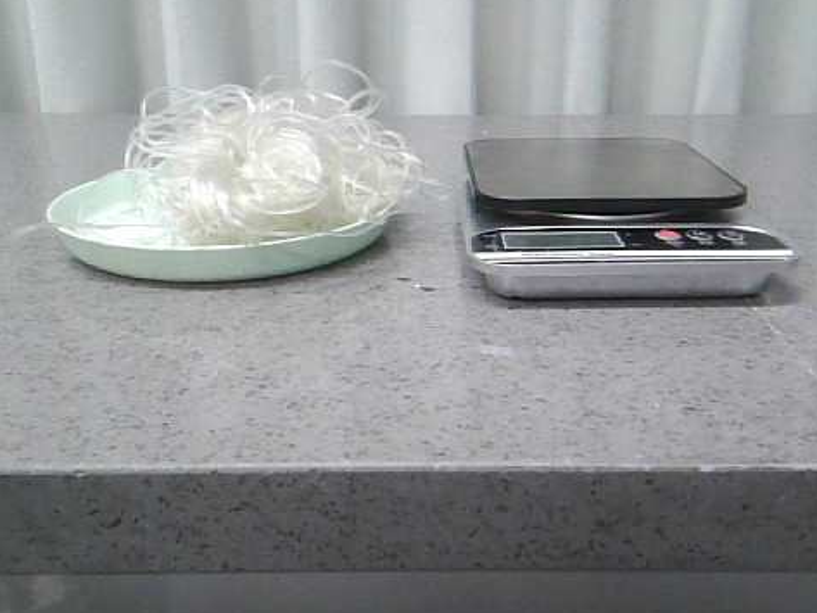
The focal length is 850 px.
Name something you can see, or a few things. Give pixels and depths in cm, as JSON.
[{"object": "white vermicelli noodle bundle", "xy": [306, 152], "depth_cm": 39.6}, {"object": "black silver kitchen scale", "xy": [555, 218], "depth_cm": 42.0}]
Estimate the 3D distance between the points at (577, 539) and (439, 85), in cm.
65.6
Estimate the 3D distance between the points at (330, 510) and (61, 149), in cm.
73.7
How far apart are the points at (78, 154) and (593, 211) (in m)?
0.650
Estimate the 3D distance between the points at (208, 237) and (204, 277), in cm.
1.9
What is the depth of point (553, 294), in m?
0.373
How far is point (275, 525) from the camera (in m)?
0.265
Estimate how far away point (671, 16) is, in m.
0.879
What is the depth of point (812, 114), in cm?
88.5
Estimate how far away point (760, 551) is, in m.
0.269
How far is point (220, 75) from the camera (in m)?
0.850
